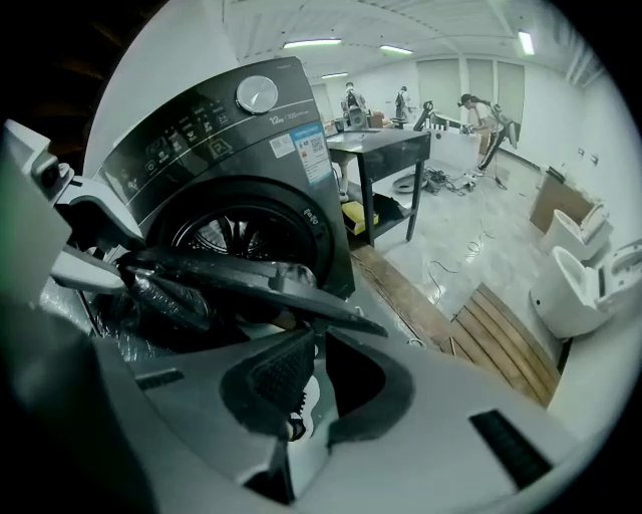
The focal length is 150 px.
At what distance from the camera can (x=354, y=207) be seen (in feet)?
3.290

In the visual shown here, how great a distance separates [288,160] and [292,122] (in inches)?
2.66

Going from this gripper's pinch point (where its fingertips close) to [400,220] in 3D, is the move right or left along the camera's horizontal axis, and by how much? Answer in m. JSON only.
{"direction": "right", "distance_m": 0.552}

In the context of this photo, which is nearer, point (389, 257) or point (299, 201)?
point (299, 201)

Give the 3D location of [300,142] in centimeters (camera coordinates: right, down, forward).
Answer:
(-3.6, -20.8, 23.8)

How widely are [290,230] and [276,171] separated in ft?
0.476

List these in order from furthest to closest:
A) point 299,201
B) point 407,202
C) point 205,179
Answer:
point 407,202 > point 299,201 > point 205,179

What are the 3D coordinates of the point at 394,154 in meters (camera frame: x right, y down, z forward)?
(0.338, -0.461, 0.571)

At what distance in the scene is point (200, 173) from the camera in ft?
0.618

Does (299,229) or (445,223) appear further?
(445,223)

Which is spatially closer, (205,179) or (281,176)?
(205,179)

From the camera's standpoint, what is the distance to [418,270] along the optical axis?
1015 millimetres

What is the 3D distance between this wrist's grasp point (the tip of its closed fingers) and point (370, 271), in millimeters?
765

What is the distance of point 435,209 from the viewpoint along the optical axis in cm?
136.9

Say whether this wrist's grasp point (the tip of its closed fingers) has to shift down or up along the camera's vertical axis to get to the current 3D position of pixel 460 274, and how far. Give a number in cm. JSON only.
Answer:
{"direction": "down", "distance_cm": 8.7}

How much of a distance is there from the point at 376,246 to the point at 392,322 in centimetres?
77.3

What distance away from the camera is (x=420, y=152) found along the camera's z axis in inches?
24.35

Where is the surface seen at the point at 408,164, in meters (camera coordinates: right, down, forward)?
(0.451, -0.467, 0.638)

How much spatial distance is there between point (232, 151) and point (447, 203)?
6.699ft

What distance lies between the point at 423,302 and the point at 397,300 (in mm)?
128

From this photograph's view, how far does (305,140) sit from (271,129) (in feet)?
0.218

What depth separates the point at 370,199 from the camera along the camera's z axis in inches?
27.75

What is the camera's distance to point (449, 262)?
3.171 ft

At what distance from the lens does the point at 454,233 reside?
111.8 centimetres

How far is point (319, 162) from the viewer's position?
0.279 meters

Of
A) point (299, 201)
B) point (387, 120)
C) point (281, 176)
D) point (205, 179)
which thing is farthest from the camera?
point (387, 120)

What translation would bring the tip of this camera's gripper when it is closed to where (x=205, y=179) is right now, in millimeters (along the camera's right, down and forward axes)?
(-182, -179, 92)
